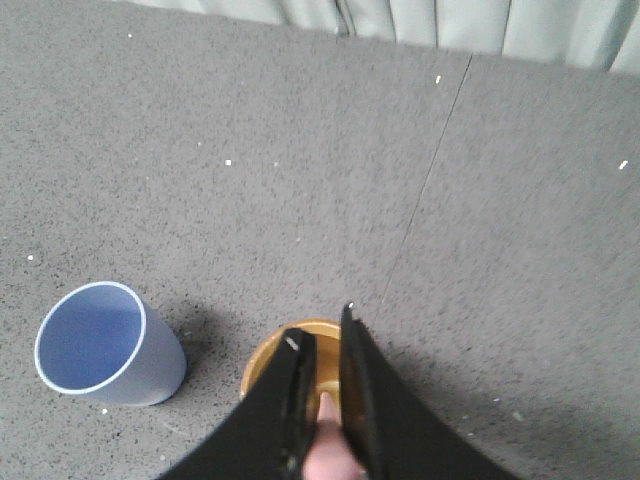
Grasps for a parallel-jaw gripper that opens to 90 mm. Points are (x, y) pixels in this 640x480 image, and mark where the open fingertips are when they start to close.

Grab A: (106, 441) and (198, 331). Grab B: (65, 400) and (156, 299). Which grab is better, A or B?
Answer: B

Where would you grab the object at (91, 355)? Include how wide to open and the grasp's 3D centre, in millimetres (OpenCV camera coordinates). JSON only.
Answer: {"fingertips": [[70, 406], [150, 294]], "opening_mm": 90, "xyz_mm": [-148, 86, 358]}

